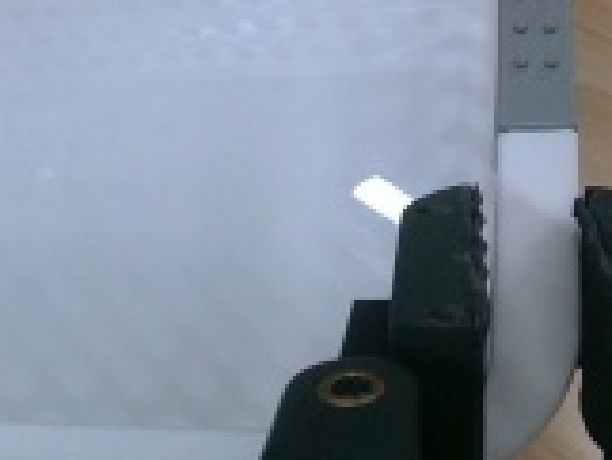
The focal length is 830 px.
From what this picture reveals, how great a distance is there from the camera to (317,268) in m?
0.193

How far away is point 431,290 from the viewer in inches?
3.08

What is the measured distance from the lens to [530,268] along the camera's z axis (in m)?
0.091

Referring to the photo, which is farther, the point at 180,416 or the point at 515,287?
the point at 180,416

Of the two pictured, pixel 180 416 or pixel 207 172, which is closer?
pixel 180 416

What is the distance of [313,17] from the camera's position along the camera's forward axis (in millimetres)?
224

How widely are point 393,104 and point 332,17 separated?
0.034 meters

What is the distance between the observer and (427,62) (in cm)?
20.7

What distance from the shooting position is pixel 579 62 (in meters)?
0.200

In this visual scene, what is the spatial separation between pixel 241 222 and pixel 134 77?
5.7 centimetres

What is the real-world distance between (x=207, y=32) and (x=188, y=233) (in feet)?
0.197

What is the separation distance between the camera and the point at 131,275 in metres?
0.208

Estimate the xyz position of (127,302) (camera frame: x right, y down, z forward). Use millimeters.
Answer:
(-40, 17, 205)

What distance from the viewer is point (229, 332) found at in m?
0.193

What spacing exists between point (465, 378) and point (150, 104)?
170 millimetres

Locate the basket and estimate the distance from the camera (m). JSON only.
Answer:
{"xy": [74, 134], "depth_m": 0.231}

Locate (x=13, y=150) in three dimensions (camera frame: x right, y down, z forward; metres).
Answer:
(-0.075, -0.021, 0.236)
